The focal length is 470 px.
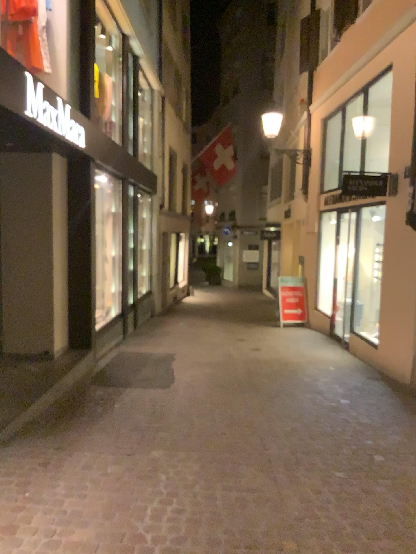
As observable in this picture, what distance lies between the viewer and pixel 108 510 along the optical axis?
2836 millimetres

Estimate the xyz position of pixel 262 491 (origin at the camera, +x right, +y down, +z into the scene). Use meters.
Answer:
(0.37, 1.49, 3.16)

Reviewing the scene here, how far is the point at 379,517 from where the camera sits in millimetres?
2879

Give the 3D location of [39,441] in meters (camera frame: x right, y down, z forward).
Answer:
(-1.35, 1.37, 3.76)

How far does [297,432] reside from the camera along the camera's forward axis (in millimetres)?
4211

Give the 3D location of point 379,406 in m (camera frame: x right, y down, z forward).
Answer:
(1.82, 1.44, 4.93)

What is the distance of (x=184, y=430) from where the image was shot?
419 centimetres

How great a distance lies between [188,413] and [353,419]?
161 centimetres

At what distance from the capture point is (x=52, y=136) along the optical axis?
4789 millimetres

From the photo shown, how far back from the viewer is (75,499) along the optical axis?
2934 millimetres

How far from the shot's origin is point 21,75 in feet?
12.4

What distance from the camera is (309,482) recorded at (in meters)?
3.30

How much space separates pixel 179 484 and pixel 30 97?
3.43 m

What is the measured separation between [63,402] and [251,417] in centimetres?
190

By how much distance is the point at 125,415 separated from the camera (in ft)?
14.8
